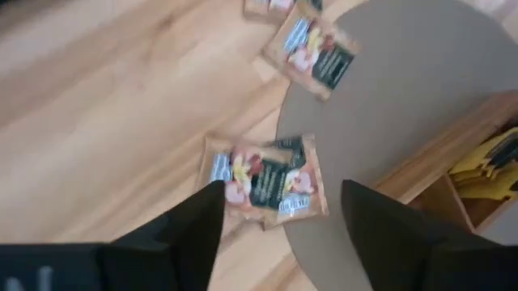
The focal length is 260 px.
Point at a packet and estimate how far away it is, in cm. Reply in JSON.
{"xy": [312, 51], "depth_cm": 24.5}
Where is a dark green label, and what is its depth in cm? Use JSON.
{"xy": [335, 57], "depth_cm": 25.1}
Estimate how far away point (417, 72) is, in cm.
28.4
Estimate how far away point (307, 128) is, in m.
0.25
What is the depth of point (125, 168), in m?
0.21
